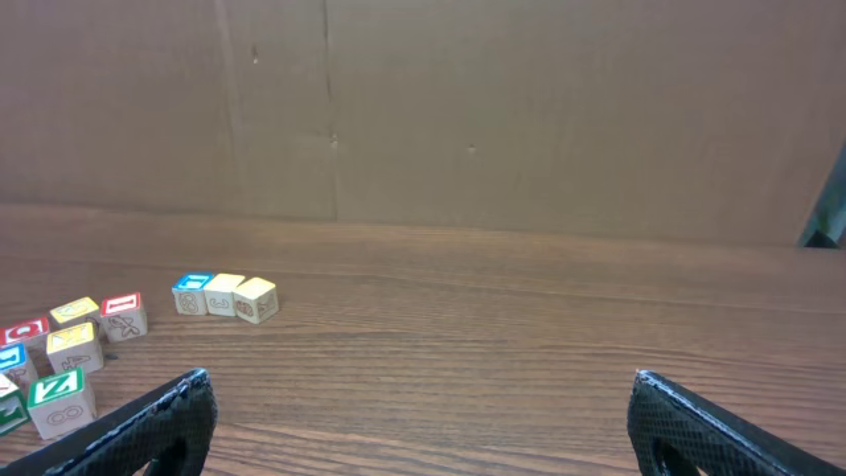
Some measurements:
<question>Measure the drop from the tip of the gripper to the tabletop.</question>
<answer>188 millimeters</answer>
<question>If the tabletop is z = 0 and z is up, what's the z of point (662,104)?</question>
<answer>190 millimeters</answer>
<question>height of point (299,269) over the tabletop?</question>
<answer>0 millimeters</answer>
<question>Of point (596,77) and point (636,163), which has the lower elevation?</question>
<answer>point (636,163)</answer>
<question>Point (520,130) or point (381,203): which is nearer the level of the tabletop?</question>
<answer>point (381,203)</answer>
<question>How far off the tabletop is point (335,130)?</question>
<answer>137 millimeters</answer>
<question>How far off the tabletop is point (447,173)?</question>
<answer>83 millimeters</answer>
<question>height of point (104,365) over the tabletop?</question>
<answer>0 millimeters</answer>
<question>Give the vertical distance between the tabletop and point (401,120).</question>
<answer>154 millimeters</answer>
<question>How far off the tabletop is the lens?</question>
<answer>260 millimeters</answer>
